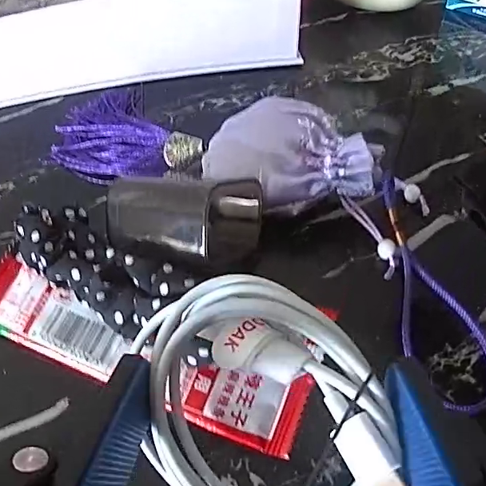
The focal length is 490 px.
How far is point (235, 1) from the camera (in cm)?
25.1
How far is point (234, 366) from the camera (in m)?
0.119
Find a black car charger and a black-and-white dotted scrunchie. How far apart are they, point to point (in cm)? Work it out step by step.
Black car charger: at (190, 217), depth ≈ 16.5 cm
Black-and-white dotted scrunchie: at (101, 259), depth ≈ 16.6 cm
Offset in the image plane ≈ 3.6 cm
Depth offset = 16.6 − 16.5 = 0.1 cm
Straight-line distance = √(offset in the image plane² + depth offset²) = √(3.6² + 0.1²) = 3.6 cm
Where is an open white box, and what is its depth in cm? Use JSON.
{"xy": [117, 33], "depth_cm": 25.1}
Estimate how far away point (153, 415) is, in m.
0.110
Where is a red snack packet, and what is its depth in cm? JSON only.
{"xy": [69, 326], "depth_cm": 17.3}
